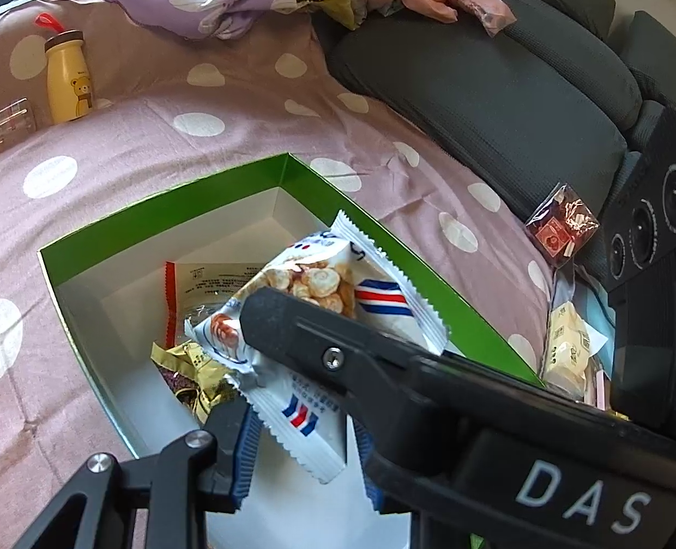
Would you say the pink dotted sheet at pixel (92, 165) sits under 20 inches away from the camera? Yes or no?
Yes

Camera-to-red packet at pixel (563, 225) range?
The camera is 18.7 inches from the red packet at pixel (563, 225).

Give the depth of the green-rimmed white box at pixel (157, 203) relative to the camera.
Around 7.5 inches.

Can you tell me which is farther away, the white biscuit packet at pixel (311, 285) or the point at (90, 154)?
The point at (90, 154) sits farther back.

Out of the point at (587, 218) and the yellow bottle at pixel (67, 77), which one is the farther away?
Looks like the point at (587, 218).

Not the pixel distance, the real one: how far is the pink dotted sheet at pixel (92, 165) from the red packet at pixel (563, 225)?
The distance is about 26.6 inches.

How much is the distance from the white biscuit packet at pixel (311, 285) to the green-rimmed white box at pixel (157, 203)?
Somewhere around 5.9 inches.

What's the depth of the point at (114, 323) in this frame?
Close to 7.4 inches.

